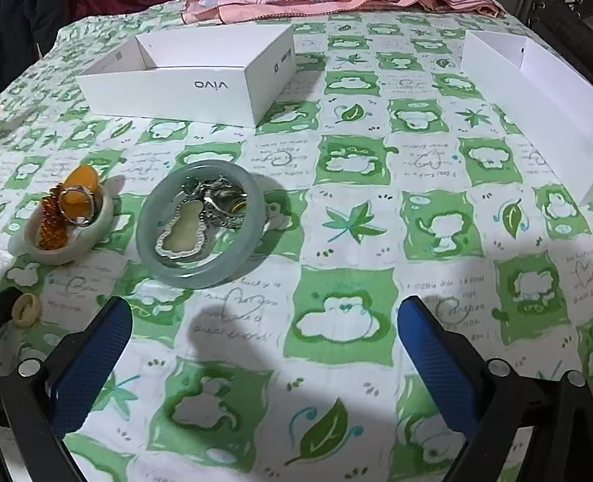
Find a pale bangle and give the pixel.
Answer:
(67, 252)

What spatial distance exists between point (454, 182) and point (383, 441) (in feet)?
0.463

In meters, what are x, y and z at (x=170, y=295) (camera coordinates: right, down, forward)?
(-0.059, 0.027, 0.143)

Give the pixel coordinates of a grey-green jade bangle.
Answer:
(201, 273)

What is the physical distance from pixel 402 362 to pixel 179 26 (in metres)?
0.501

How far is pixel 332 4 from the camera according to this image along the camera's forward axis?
0.354 metres

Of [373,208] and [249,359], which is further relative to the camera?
[373,208]

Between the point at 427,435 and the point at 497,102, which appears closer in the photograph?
the point at 427,435

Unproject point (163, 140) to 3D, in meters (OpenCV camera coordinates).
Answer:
(-0.098, -0.073, 0.214)

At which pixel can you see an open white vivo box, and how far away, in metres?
[188, 78], 0.191 metres

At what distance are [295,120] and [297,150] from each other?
0.114ft

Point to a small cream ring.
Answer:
(27,309)

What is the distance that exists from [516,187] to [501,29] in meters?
0.365

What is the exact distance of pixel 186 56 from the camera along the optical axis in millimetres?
264

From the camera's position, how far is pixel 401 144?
0.192m

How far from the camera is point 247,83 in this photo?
0.185 m

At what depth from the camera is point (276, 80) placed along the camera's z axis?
225 mm

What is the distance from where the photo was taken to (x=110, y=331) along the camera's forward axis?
8.7 centimetres

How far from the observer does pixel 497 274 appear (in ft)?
0.446

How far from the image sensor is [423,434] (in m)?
0.101
